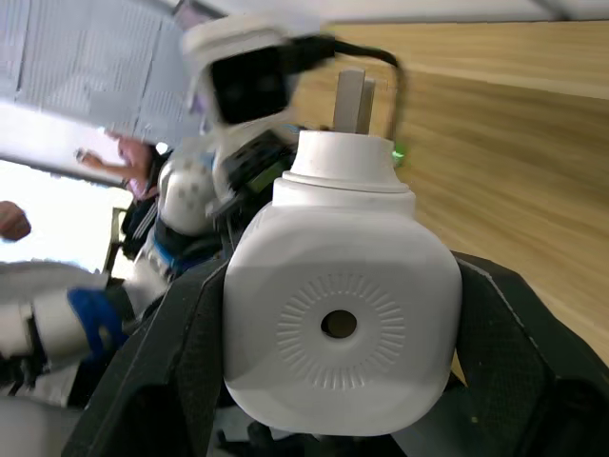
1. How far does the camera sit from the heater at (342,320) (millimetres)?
87 millimetres
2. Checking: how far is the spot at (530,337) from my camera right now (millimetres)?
62 millimetres
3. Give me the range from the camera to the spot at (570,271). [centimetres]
28.0 centimetres
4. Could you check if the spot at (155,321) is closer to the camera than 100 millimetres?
yes
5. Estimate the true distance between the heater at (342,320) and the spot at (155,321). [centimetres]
4.1 centimetres
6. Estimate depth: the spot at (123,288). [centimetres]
33.2 centimetres
